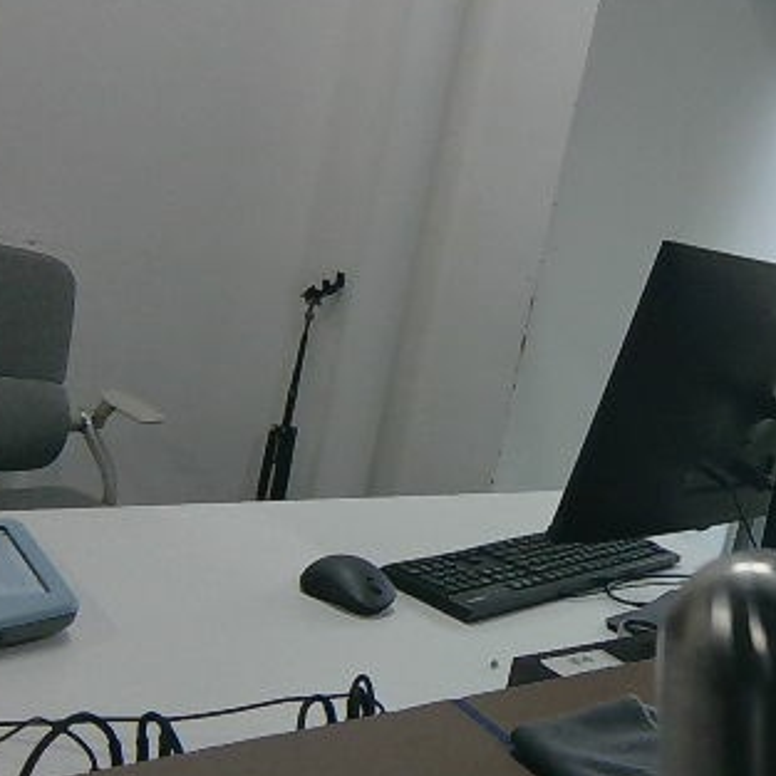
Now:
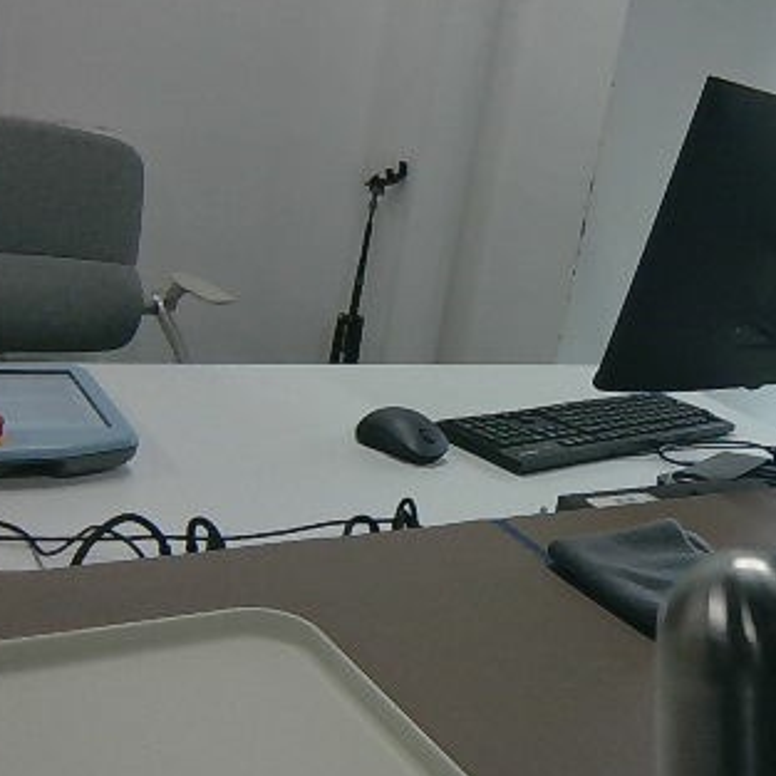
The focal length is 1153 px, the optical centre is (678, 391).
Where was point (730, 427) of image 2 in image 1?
[675, 559]
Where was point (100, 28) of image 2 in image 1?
[35, 144]
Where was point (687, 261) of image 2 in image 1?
[640, 415]
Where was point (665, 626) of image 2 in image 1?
on the gripper
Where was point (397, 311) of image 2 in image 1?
[332, 423]
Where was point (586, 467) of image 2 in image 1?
[534, 611]
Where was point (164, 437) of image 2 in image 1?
[105, 597]
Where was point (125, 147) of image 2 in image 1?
[55, 262]
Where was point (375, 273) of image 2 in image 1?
[310, 384]
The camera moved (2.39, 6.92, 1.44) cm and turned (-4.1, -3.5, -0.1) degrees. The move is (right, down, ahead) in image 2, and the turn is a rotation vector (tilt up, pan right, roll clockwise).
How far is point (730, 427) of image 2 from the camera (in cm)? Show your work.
Match in image 1: (675, 559)
Lens distortion: small
With the camera's turn undone = (675, 559) rotated by (4.1, 3.5, 0.1) degrees = (745, 476)
Disparity in y = 476 - 427 = 49 px
Pixels from centre = 476 - 391 = 85 px
Depth = (focal length * move down - pixels from centre * move ahead) / disparity = (1153 * 6.92 - 85 * 1.44) / 49 = (7978.76 - 122.4) / 49 = 7856.36 / 49 = 160.3 cm
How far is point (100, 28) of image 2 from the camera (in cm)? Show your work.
Match in image 1: (35, 144)
Lens distortion: small
With the camera's turn undone = (35, 144) rotated by (4.1, 3.5, 0.1) degrees = (115, 64)
Disparity in y = 64 - 28 = 36 px
Pixels from centre = 64 - 391 = -327 px
Depth = (focal length * move down - pixels from centre * move ahead) / disparity = (1153 * 6.92 - (-327) * 1.44) / 36 = (7978.76 - (-470.88)) / 36 = 8449.64 / 36 = 234.7 cm
